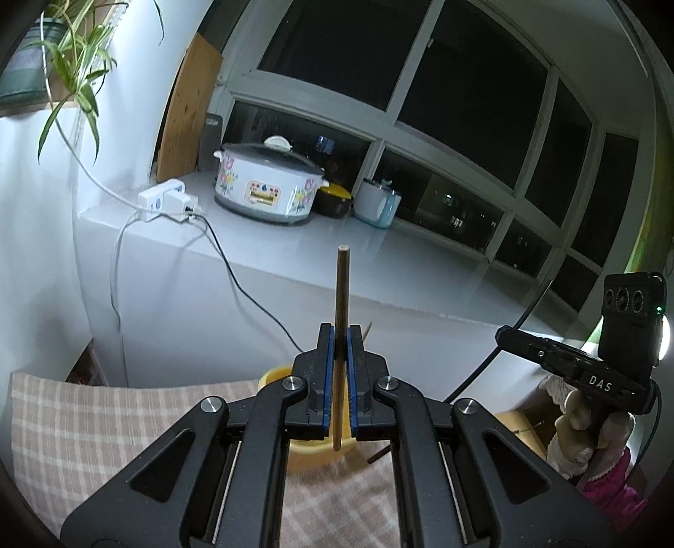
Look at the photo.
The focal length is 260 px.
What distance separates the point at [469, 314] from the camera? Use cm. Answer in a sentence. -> The point at [469, 314] sits 52.9 cm from the camera.
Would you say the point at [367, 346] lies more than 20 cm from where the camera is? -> Yes
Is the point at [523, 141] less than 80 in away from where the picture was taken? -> Yes
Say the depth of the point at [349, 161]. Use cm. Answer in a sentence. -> The distance between the lens and the point at [349, 161] is 104.8 cm.
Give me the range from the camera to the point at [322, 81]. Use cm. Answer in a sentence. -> The range from the camera to the point at [322, 81] is 85.2 cm.
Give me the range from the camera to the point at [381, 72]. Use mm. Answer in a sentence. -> The depth of the point at [381, 72] is 860 mm.
